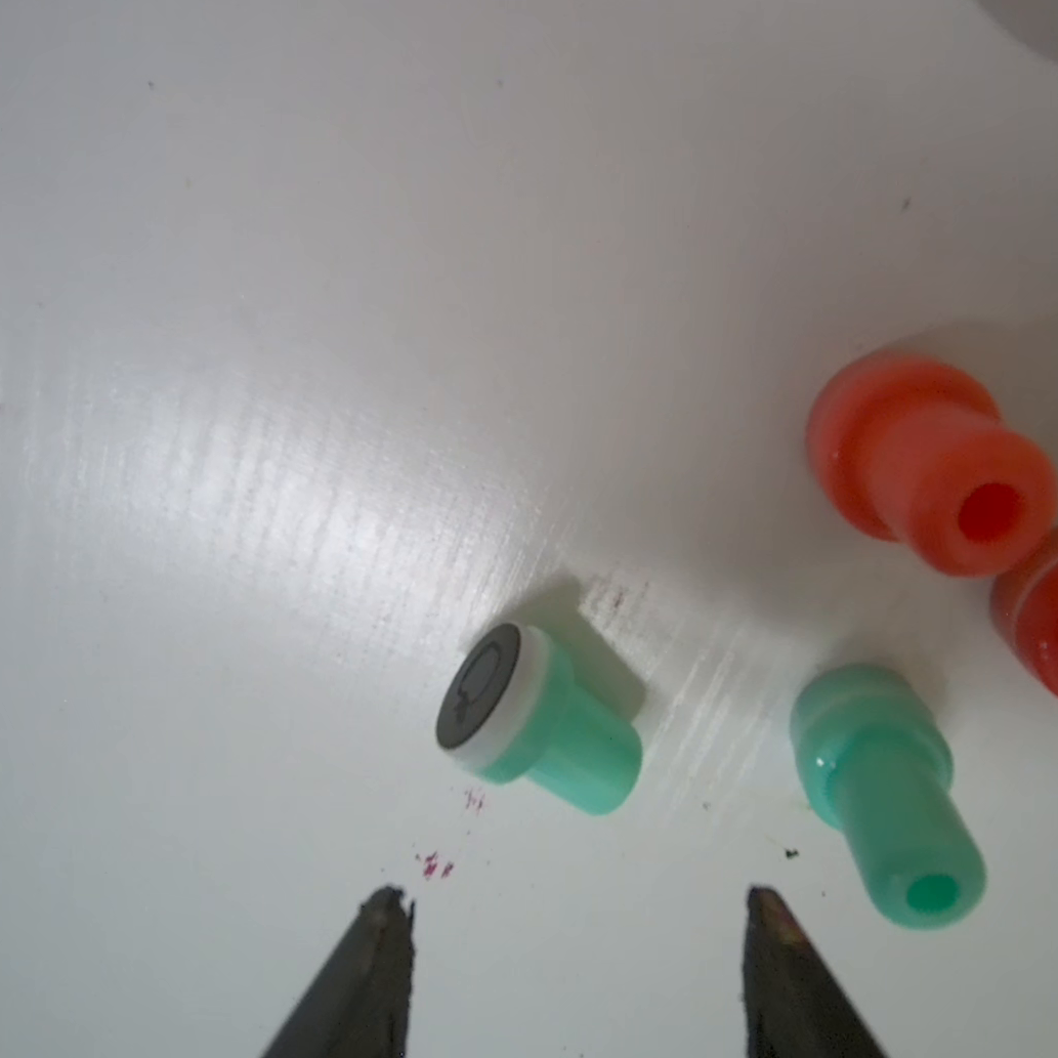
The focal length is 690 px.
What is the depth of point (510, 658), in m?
0.119
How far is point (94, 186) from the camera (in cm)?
10.8
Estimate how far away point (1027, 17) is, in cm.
9.6
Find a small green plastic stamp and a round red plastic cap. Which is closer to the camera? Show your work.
Small green plastic stamp: pixel (877, 765), depth ~ 11.7 cm
Round red plastic cap: pixel (924, 470), depth ~ 9.0 cm
Depths: 9.0 < 11.7
Closer: round red plastic cap
